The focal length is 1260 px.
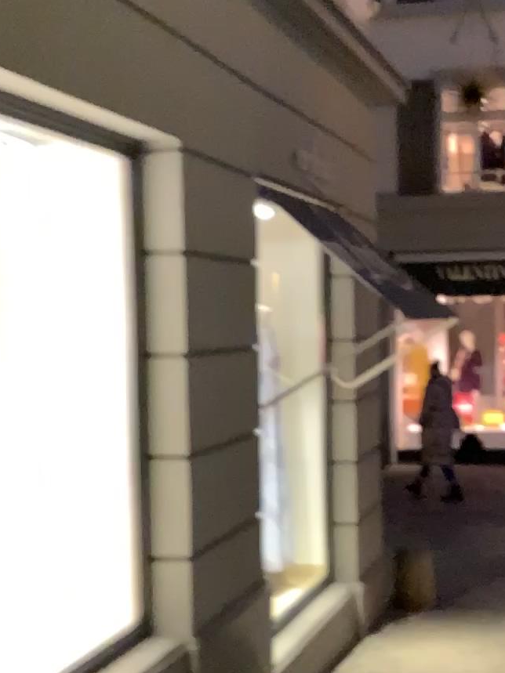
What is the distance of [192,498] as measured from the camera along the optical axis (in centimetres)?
495

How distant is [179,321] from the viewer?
16.3 feet

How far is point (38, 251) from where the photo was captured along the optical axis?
5.03m

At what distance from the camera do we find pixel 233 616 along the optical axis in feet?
16.4

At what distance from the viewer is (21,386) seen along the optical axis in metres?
5.01

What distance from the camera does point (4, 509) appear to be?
4.96 metres

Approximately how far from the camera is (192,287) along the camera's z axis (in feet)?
16.5

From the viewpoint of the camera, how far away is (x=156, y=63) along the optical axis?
4.62 m

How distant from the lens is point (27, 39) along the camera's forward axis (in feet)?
11.9
